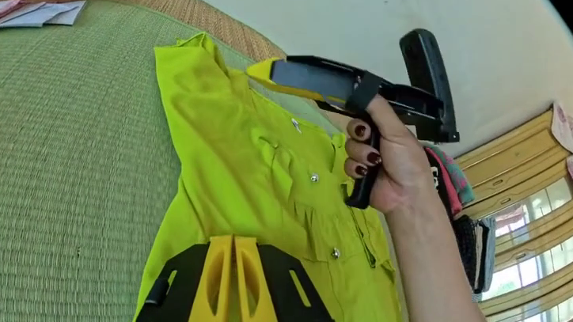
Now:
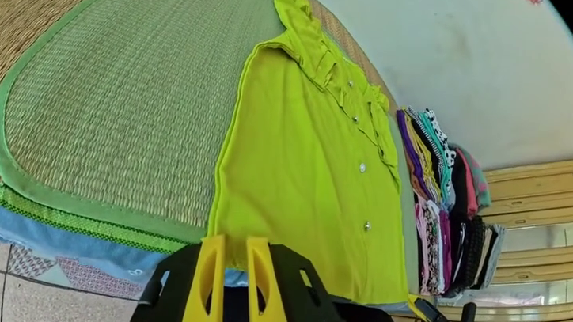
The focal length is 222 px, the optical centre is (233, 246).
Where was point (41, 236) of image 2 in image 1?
out of view
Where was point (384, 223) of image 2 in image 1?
out of view
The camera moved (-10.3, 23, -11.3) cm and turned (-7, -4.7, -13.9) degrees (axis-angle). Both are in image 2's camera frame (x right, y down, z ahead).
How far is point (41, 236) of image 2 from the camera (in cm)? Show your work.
Same point in image 1: out of view, so can't triangulate
Depth by eye ≈ 13.9 cm
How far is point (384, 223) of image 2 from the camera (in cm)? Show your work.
Same point in image 1: out of view, so can't triangulate
Depth by eye ≈ 44.8 cm
